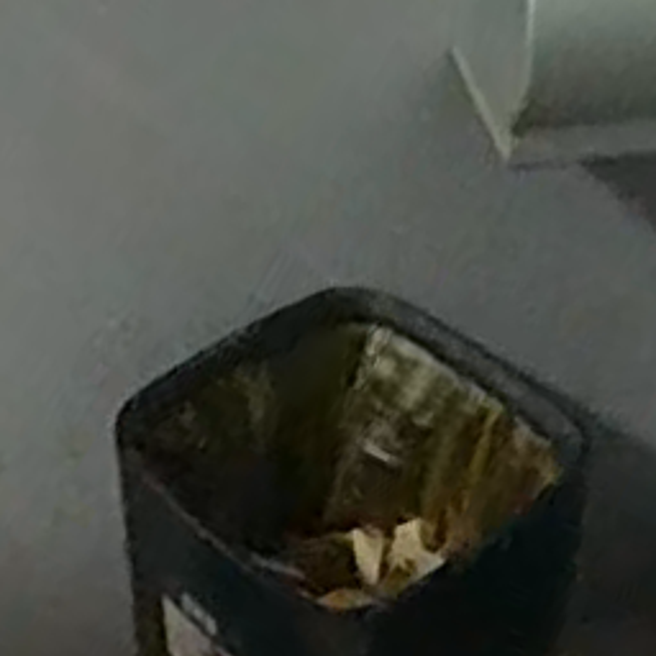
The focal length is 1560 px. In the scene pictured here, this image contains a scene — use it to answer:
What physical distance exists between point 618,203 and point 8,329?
348 millimetres

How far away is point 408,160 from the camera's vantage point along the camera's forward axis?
0.878 meters

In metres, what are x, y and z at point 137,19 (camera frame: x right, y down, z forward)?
(-0.100, -0.163, 0.836)

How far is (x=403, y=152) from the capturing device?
0.875m

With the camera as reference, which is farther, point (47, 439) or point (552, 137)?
point (47, 439)

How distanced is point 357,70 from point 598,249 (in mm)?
177

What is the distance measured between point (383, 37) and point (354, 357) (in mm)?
178

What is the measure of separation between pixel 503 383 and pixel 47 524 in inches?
11.17

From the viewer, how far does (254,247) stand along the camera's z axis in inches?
35.32

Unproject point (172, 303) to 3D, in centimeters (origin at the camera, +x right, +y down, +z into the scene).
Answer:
(-8.7, -1.4, 88.8)

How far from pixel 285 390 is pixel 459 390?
0.103m

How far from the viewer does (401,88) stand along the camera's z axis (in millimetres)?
849

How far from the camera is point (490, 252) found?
908 mm

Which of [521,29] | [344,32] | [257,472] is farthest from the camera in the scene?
[257,472]

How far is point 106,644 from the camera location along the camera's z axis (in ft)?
3.214

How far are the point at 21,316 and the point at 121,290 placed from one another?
0.186 feet

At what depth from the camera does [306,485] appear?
3.043ft

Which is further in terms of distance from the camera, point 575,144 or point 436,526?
point 436,526

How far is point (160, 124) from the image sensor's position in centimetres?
87.1

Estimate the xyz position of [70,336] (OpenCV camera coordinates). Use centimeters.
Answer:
(-14.2, 0.5, 86.7)

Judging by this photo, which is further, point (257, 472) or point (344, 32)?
point (257, 472)

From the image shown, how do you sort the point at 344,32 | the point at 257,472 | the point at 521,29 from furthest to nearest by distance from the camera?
1. the point at 257,472
2. the point at 344,32
3. the point at 521,29

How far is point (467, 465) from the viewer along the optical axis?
34.63 inches
